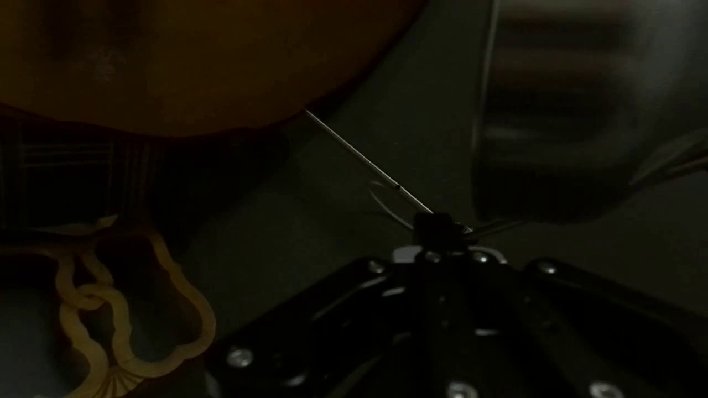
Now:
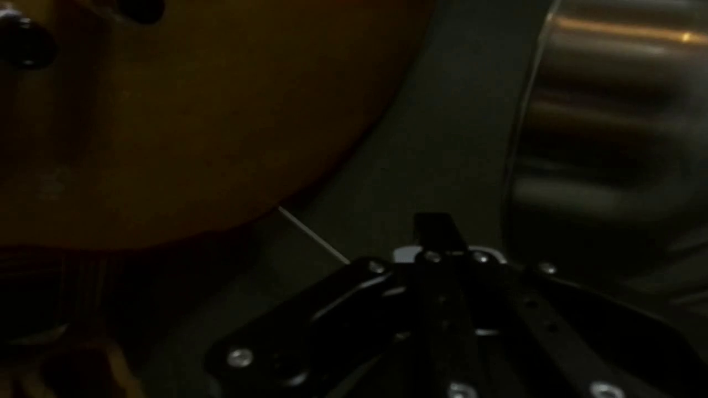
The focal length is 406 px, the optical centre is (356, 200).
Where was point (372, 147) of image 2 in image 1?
[400, 56]
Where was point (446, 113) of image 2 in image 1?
[477, 22]
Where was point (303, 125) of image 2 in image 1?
[333, 27]
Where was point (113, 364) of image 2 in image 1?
[158, 249]
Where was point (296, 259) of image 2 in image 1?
[322, 164]
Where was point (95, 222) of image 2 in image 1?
[143, 108]
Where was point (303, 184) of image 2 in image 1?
[331, 90]
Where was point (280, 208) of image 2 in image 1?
[307, 111]
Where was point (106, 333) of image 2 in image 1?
[150, 223]
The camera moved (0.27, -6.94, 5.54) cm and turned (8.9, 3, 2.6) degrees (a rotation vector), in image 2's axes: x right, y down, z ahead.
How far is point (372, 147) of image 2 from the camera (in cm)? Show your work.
In image 1: (400, 56)
Lens distortion: small
Without the rotation = (400, 56) rotated by (-8.9, -3, -2.6) degrees = (372, 123)
Shift in y = 123 - 147 = -24 px
Pixels from centre = 123 - 200 = -77 px
Depth = (focal length × move down - pixels from centre × move ahead) / shift = (406 × (-6.94) - (-77) × 5.54) / (-24) = (-2817.64 - (-426.58)) / (-24) = -2391.06 / (-24) = 99.6 cm
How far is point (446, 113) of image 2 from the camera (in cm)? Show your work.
In image 1: (477, 22)
Lens distortion: small
Without the rotation = (477, 22) rotated by (-8.9, -3, -2.6) degrees = (442, 90)
Shift in y = 90 - 113 = -23 px
Pixels from centre = 90 - 200 = -110 px
Depth = (focal length × move down - pixels from centre × move ahead) / shift = (406 × (-6.94) - (-110) × 5.54) / (-23) = (-2817.64 - (-609.4)) / (-23) = -2208.24 / (-23) = 96.0 cm
